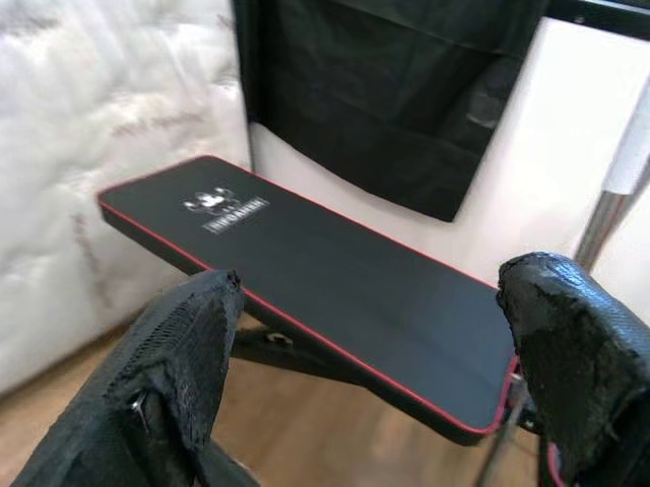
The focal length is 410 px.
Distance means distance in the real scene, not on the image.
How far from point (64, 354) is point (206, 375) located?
3.223 ft

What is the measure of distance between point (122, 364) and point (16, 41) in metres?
0.796

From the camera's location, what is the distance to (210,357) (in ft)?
0.275

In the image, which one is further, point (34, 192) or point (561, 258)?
point (34, 192)

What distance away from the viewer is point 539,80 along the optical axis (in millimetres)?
768

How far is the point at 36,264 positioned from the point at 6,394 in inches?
11.10

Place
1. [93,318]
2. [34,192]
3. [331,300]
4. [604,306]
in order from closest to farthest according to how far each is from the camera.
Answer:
[604,306], [331,300], [34,192], [93,318]

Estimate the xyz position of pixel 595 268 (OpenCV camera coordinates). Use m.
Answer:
(0.570, 0.066, 0.865)

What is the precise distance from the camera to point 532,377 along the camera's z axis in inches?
3.46

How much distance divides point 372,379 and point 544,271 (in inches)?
15.67

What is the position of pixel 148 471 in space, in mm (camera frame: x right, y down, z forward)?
(-28, 38, 65)

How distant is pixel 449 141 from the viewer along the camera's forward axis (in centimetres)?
86.3

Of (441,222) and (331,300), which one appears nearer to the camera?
(331,300)

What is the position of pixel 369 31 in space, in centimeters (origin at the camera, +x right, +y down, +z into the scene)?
(9.0, -42.8, 85.4)

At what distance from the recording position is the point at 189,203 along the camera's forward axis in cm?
68.0

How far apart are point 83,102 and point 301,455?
0.789 metres

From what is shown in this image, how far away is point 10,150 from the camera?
67.5cm

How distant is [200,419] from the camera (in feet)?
0.253

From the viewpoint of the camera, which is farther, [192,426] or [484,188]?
[484,188]

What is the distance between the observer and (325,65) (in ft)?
3.089

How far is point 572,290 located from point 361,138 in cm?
92.0

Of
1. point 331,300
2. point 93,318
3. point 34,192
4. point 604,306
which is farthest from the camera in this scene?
point 93,318

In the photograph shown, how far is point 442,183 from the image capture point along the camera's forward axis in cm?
91.1
